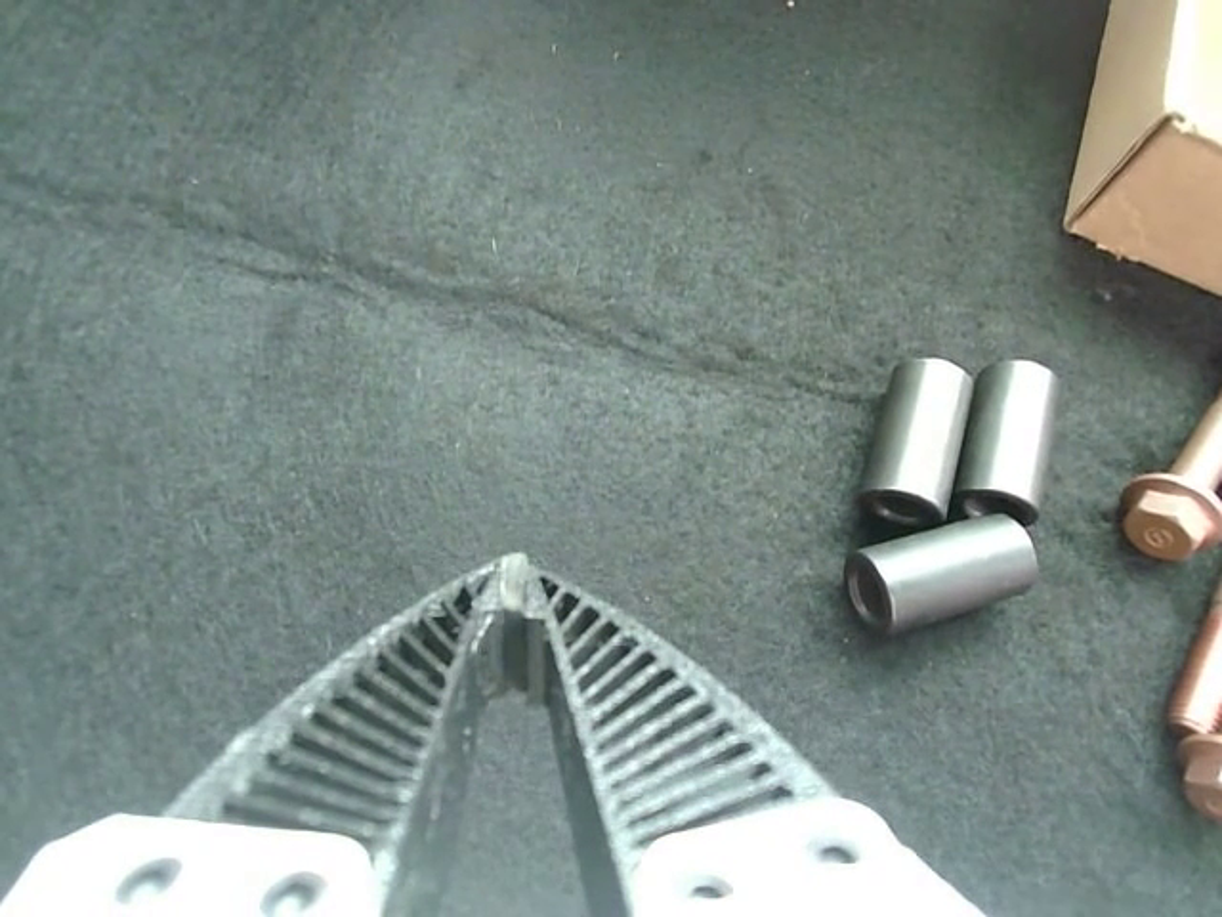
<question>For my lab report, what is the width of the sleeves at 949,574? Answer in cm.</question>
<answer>about 1.8 centimeters</answer>
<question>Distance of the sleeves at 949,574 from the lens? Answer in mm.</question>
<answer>about 171 millimeters</answer>
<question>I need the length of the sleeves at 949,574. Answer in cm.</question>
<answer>about 3.8 centimeters</answer>
